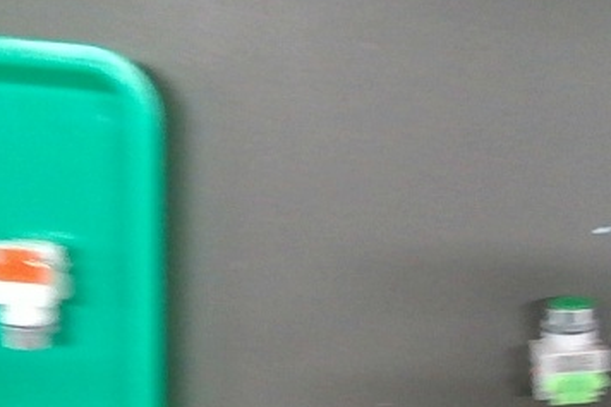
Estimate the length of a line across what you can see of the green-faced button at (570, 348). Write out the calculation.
True size: about 6.5 cm
Endpoints: (570, 299), (570, 404)
Size in the image = 404 - 299 = 105 px
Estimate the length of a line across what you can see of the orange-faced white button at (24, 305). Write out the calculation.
True size: about 6.7 cm
Endpoints: (24, 239), (24, 349)
Size in the image = 349 - 239 = 110 px
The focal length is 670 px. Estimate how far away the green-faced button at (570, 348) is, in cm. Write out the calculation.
Distance from the camera = focal length * true size / size in the image = 670 * 6.5 / 105 = 41.5 cm
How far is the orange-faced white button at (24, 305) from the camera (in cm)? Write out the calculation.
Distance from the camera = focal length * true size / size in the image = 670 * 6.7 / 110 = 40.8 cm
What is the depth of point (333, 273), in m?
0.417
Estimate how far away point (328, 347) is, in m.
0.431
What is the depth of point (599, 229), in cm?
40.9
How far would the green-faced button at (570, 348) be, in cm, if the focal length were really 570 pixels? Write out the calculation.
Distance from the camera = focal length * true size / size in the image = 570 * 6.5 / 105 = 35.3 cm
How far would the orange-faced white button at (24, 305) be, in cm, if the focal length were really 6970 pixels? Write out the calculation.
Distance from the camera = focal length * true size / size in the image = 6970 * 6.7 / 110 = 424.5 cm
